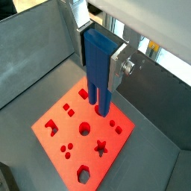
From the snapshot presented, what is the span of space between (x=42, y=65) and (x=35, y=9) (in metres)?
0.186

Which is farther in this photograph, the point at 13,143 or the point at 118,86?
the point at 118,86

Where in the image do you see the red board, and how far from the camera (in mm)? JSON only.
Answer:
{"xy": [53, 123], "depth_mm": 378}

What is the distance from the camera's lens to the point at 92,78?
0.503ft

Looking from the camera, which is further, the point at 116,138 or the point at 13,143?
the point at 13,143

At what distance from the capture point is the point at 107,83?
0.452 ft

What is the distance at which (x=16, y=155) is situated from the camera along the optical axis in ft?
1.191

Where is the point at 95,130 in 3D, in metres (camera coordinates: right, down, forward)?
(0.005, 0.080, 0.356)

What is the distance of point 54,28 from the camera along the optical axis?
549mm

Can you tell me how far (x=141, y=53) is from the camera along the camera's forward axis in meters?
0.364

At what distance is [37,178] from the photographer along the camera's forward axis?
13.23 inches

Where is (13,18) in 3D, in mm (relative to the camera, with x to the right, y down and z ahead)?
(-320, -233, 464)

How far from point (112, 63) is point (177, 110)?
334 mm

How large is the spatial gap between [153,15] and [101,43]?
0.194 ft

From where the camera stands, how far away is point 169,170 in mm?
355

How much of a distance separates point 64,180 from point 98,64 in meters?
0.261

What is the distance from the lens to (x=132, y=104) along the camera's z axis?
0.460 metres

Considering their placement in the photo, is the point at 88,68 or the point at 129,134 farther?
the point at 129,134
